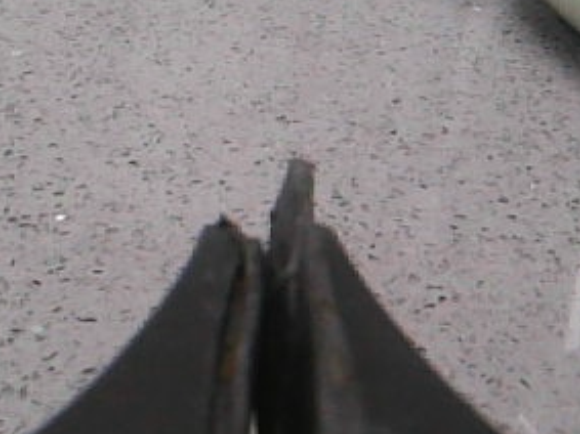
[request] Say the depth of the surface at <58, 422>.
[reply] 7.6 centimetres
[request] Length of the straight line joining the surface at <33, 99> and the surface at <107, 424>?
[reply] 22.5 centimetres
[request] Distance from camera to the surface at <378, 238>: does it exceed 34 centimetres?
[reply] no
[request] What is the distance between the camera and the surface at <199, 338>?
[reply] 9.4 centimetres
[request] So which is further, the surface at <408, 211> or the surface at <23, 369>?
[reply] the surface at <408, 211>
